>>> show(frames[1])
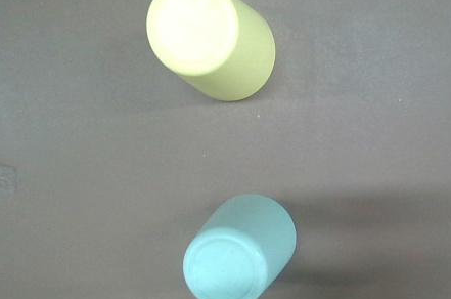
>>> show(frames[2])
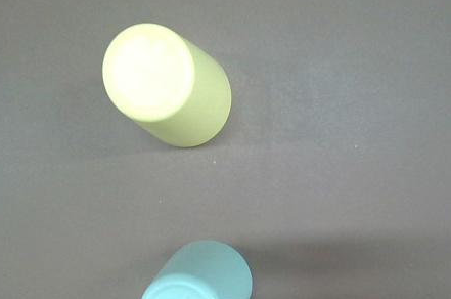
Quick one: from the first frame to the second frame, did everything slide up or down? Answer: down
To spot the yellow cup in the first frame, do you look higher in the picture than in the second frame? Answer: yes
